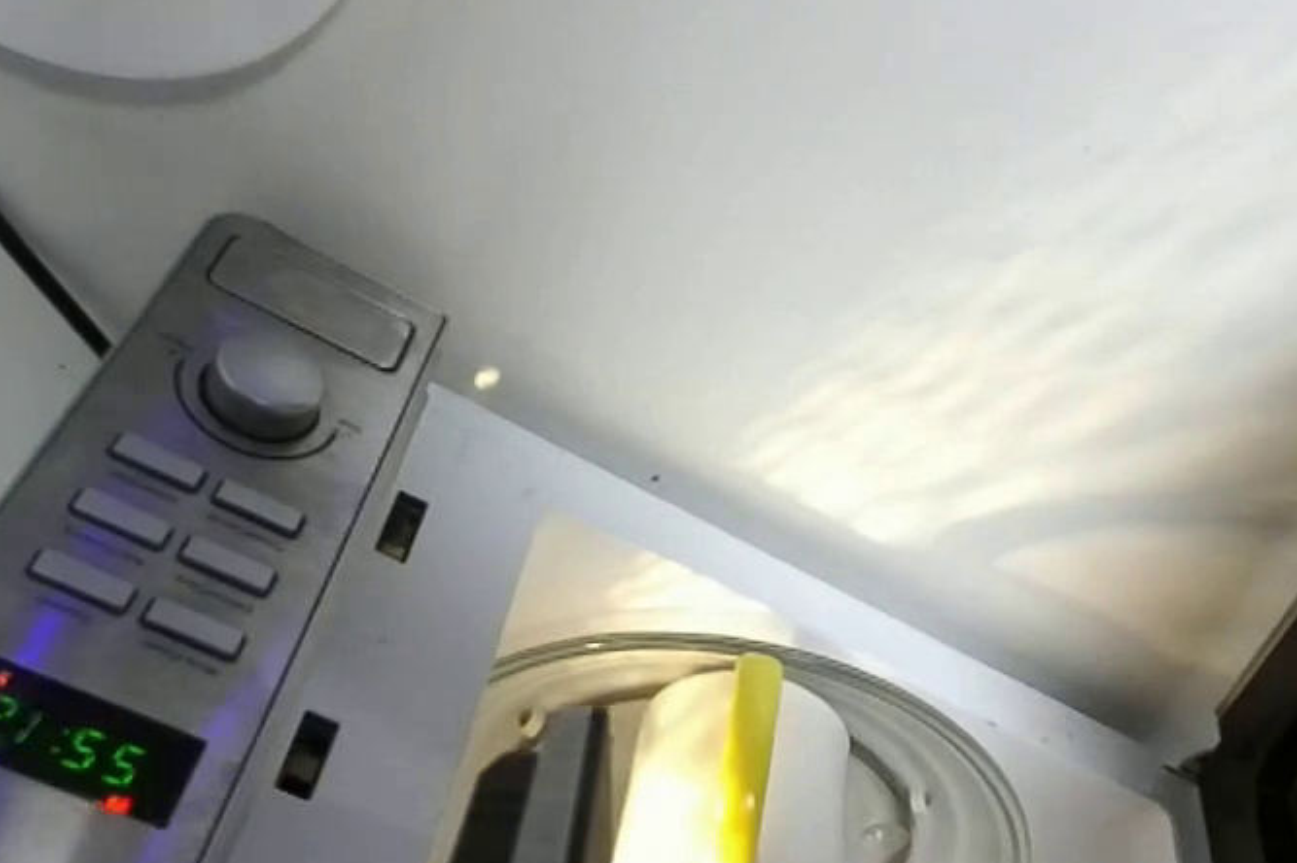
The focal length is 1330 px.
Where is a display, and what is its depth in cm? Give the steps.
Location: (57, 737)
Endpoints: (37, 782), (75, 686)
Size in pixels = √((75 − 37)² + (782 − 686)²) = 103 px
Physical size ≈ 2.3 cm
Depth = focal length × physical size ÷ size in pixels = 1330 × 2.3 ÷ 103 = 29.7 cm
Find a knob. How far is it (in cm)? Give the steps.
Location: (263, 387)
Endpoints: (200, 379), (321, 400)
Size in pixels = √((321 − 200)² + (400 − 379)²) = 123 px
Physical size ≈ 3.2 cm
Depth = focal length × physical size ÷ size in pixels = 1330 × 3.2 ÷ 123 = 34.6 cm
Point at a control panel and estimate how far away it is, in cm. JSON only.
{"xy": [102, 646], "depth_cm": 30.6}
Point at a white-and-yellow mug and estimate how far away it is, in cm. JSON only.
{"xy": [695, 840], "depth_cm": 43.5}
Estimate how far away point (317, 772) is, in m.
0.349
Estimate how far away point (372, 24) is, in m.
0.383
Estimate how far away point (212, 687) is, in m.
0.315
